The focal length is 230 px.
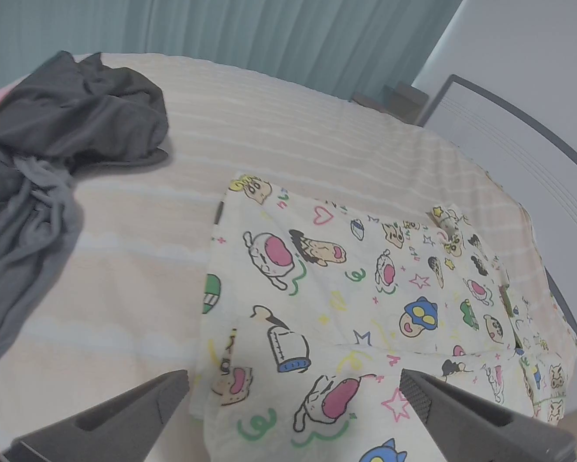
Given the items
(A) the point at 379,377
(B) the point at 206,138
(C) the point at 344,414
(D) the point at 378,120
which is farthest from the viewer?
(D) the point at 378,120

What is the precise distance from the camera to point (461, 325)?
221 mm

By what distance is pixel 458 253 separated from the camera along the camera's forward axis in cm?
33.7

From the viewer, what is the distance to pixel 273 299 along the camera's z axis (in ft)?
0.534

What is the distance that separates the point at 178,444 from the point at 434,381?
132 millimetres

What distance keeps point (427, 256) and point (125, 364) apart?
35.1 centimetres

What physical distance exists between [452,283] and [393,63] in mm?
1687

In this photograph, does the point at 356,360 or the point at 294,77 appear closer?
the point at 356,360

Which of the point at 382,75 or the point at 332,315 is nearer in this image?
the point at 332,315

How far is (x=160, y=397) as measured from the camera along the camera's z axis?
0.062m

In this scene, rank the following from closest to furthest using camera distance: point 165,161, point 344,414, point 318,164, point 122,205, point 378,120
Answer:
point 344,414 → point 122,205 → point 165,161 → point 318,164 → point 378,120

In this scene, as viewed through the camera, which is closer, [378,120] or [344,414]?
[344,414]

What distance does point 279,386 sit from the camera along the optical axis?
0.355ft

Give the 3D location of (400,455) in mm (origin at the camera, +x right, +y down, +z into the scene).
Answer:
(76, 146, 95)

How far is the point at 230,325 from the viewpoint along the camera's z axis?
0.139 meters

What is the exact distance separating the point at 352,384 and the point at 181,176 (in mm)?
262

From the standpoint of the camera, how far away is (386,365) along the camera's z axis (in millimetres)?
138

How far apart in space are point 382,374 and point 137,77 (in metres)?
0.508

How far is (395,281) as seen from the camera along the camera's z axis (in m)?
0.230

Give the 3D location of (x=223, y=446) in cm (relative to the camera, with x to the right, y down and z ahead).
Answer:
(-3.4, 10.5, 7.9)

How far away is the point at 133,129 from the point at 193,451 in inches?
10.91

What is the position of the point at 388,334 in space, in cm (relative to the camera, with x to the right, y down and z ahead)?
(8.9, 9.0, 17.6)

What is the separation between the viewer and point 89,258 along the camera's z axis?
14.3cm
